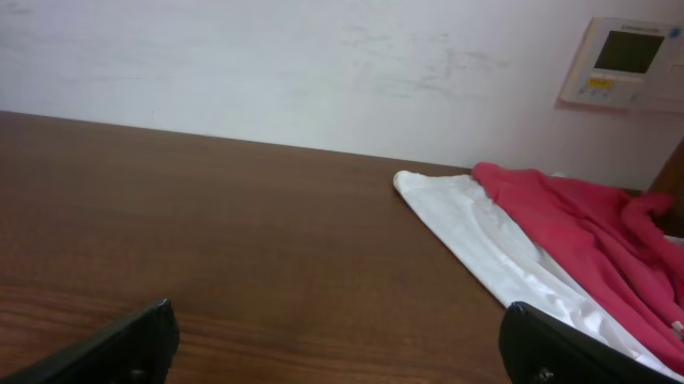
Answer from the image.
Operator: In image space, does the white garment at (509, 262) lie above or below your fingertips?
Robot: above
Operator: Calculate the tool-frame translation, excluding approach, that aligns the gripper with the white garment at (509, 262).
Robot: right by 7.5 inches, down by 6.5 inches
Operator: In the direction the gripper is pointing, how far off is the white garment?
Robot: around 9.8 inches
